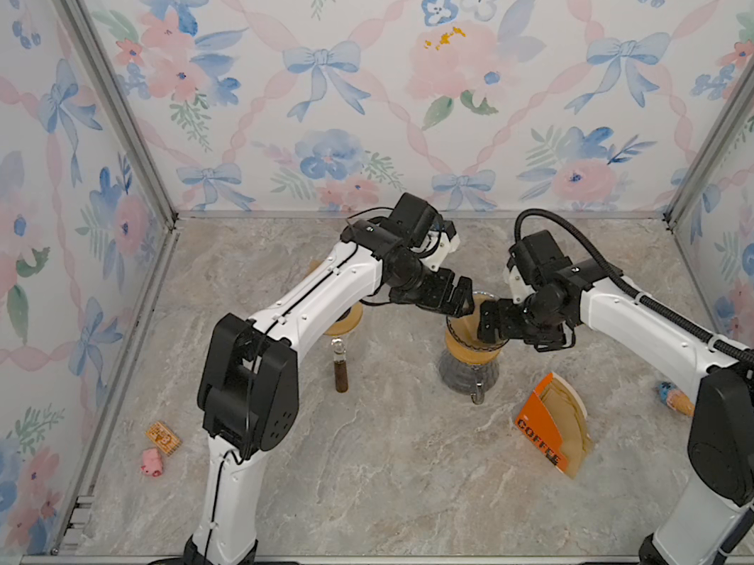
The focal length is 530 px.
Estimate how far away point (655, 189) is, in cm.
124.7
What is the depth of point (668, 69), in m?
1.014
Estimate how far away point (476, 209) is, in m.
1.285
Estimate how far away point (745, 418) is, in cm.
47.8
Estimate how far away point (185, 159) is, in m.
1.160
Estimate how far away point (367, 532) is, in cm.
81.1
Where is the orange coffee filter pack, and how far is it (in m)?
(555, 421), 0.865 m
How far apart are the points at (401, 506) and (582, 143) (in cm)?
82.0
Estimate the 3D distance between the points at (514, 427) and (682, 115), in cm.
72.3
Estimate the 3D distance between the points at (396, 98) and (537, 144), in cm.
32.4
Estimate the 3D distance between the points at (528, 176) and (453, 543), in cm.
78.1
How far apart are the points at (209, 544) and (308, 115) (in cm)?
78.7
